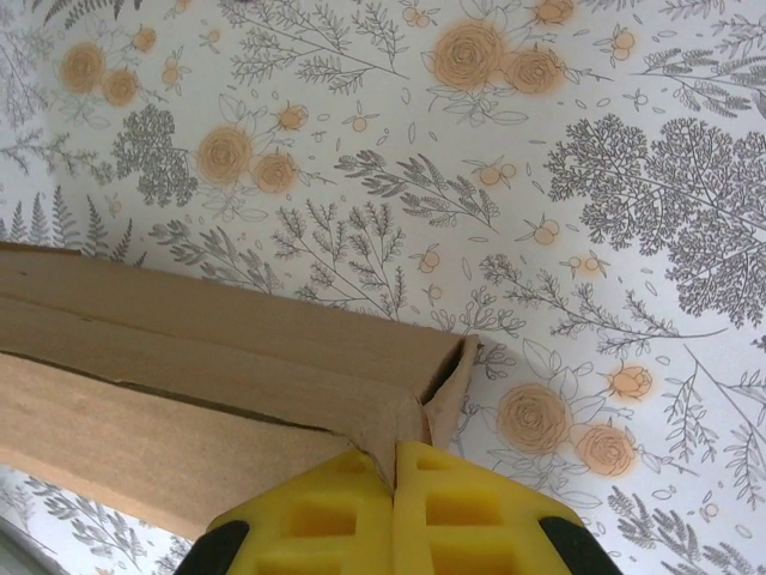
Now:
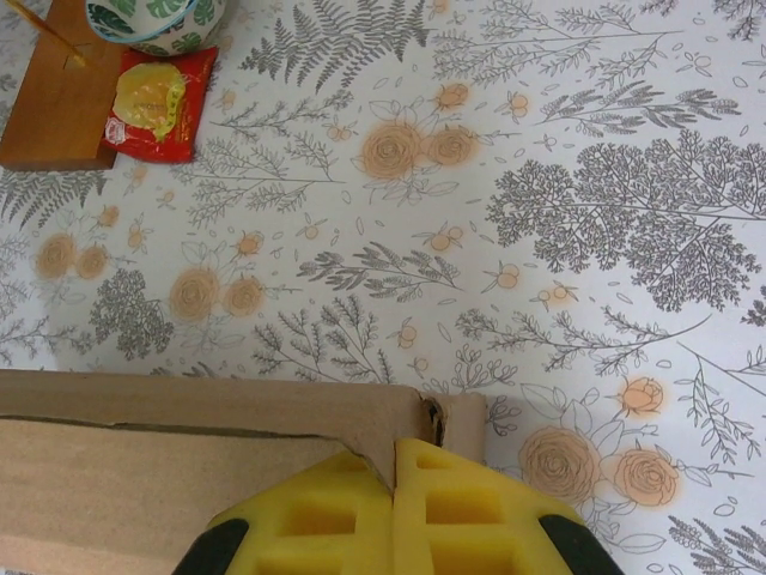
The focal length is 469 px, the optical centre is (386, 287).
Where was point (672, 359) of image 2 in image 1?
[672, 358]
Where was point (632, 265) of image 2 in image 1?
[672, 258]
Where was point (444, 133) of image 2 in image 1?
[531, 54]
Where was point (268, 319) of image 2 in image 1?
[295, 203]
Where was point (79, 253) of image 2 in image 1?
[108, 73]
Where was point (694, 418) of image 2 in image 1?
[670, 415]
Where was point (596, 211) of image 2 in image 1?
[659, 192]
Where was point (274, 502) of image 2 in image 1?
on the gripper
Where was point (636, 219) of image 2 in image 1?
[695, 213]
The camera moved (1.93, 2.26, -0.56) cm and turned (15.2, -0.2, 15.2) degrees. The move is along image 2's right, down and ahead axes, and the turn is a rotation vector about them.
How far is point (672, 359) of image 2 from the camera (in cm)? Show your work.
Match in image 1: (672, 358)
Lens distortion: small
With the camera's turn undone = (672, 358) rotated by (-15.2, 0.2, -15.2) degrees = (716, 407)
Shift in y = 407 − 359 = 48 px
Pixels from centre = 407 − 287 = 120 px
Depth = (focal length × move down − pixels from centre × move ahead) / shift = (469 × 2.26 − 120 × (-0.56)) / 48 = (1059.94 − (-67.2)) / 48 = 1127.14 / 48 = 23.5 cm
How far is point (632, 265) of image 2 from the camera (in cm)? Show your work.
Match in image 1: (672, 258)
Lens distortion: small
With the camera's turn undone = (672, 258) rotated by (-15.2, 0.2, -15.2) degrees = (672, 307)
Shift in y = 307 − 265 = 42 px
Pixels from centre = 307 − 287 = 20 px
Depth = (focal length × move down − pixels from centre × move ahead) / shift = (469 × 2.26 − 20 × (-0.56)) / 42 = (1059.94 − (-11.2)) / 42 = 1071.14 / 42 = 25.5 cm
